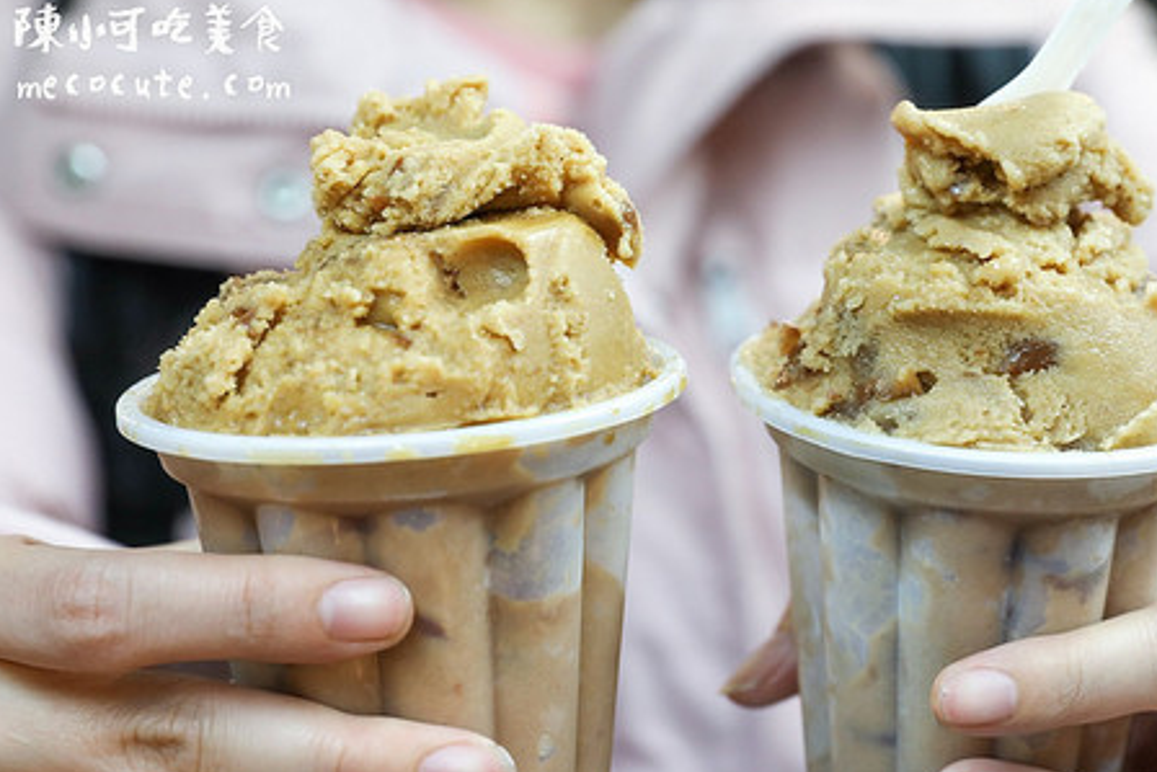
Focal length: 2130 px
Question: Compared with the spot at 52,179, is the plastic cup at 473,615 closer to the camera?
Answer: Yes

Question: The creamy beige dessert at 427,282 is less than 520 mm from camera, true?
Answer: Yes

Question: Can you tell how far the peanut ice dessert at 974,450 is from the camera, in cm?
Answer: About 33.0 cm

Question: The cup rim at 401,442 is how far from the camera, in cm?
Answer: About 31.3 cm

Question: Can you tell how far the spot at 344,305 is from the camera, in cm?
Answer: About 33.4 cm

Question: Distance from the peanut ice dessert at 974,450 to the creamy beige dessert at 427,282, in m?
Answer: About 0.090 m

